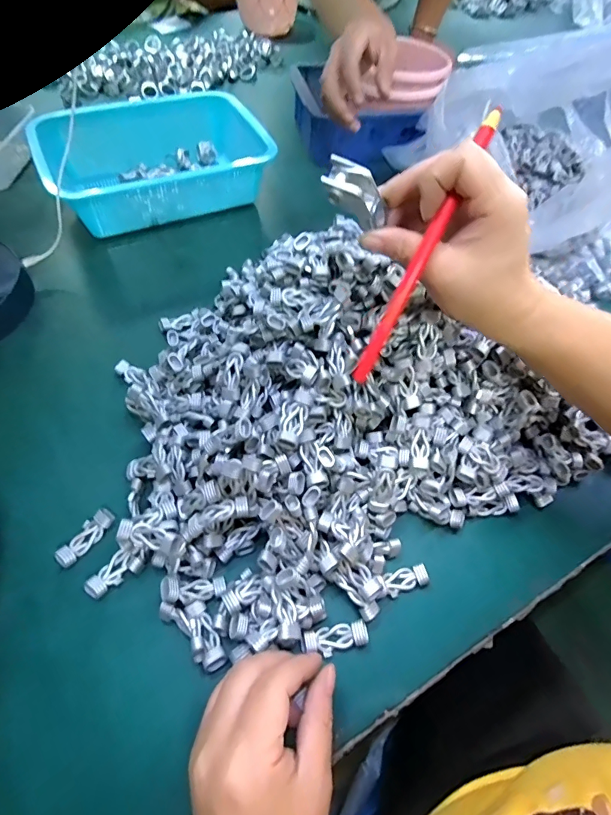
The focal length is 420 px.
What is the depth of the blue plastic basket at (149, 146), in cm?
54.0
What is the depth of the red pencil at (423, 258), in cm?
24.9
